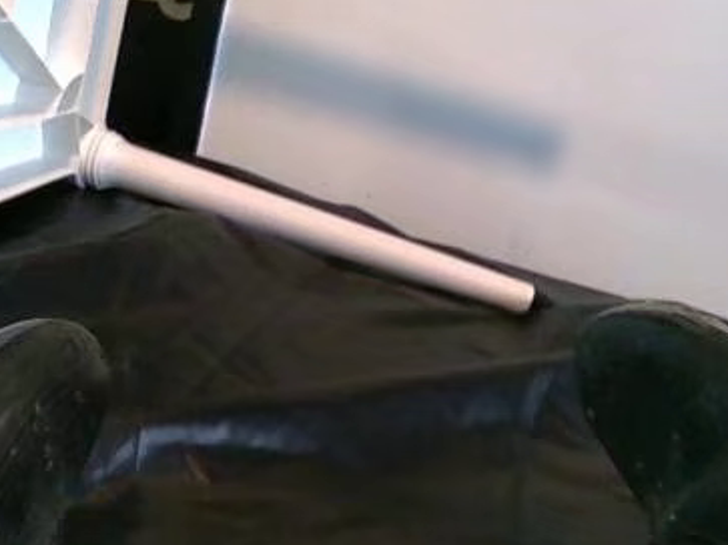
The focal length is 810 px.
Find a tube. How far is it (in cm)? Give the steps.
Location: (113, 163)
Opposite edges: (80, 153), (532, 287)
Span in pixels = sqrt((532 - 80)^2 + (287 - 153)^2) = 471 px
Real span ≈ 33.7 cm
Depth = focal length * real span / span in pixels = 810 * 33.7 / 471 = 58.0 cm
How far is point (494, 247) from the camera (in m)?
0.740
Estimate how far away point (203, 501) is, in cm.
30.4
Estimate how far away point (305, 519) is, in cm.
30.8
